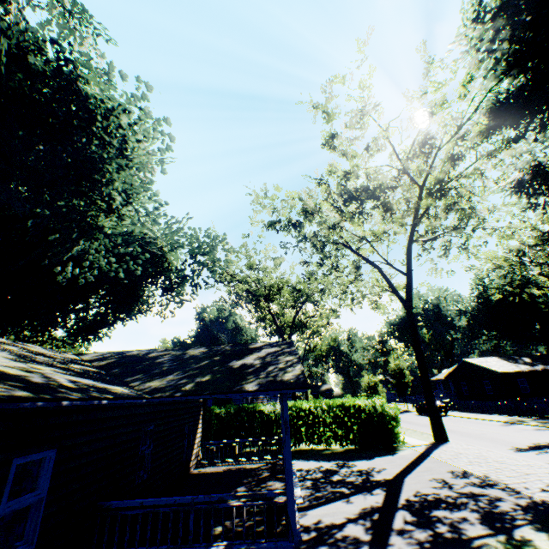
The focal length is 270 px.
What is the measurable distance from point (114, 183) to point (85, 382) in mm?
11487

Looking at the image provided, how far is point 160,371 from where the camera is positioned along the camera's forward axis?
9570 mm

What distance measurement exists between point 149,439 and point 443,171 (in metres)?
23.3

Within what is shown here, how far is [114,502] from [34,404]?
498 centimetres

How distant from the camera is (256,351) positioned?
11.7 meters

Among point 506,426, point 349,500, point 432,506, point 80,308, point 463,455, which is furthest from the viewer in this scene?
point 506,426

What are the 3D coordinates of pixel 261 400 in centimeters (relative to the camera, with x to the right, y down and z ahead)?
(-148, 1396, 3048)

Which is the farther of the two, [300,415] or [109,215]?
[300,415]

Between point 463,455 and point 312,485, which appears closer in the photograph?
point 312,485

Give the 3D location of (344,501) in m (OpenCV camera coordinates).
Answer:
(2.38, 7.72, 9.34)

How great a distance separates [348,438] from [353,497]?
8591 millimetres

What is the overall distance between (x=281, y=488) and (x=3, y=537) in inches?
323

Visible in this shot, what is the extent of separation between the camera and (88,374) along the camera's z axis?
25.9ft

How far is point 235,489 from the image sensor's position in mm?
10938

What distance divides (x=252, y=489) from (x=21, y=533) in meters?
7.05

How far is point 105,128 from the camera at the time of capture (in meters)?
13.7

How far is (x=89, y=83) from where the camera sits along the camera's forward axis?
42.4ft

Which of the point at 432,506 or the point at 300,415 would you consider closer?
the point at 432,506

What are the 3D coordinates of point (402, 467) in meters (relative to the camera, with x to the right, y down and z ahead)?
(6.04, 9.08, 12.94)

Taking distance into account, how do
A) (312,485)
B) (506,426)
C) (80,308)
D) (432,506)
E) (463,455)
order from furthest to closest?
(506,426) → (80,308) → (463,455) → (312,485) → (432,506)

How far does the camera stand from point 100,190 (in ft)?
44.3

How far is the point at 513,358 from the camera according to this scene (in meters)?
39.1

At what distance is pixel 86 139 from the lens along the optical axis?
591 inches
